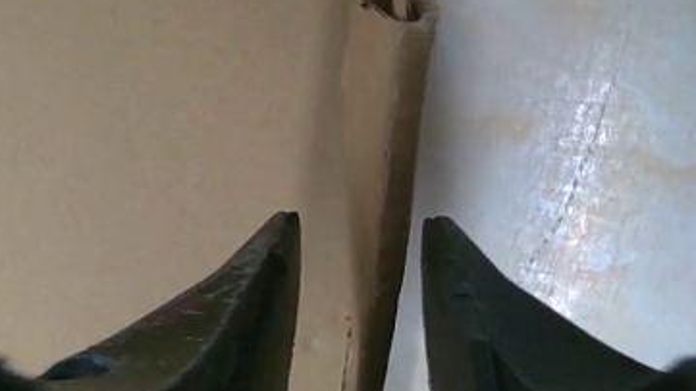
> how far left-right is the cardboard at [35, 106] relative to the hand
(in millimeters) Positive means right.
-74
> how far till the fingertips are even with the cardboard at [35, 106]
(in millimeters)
37
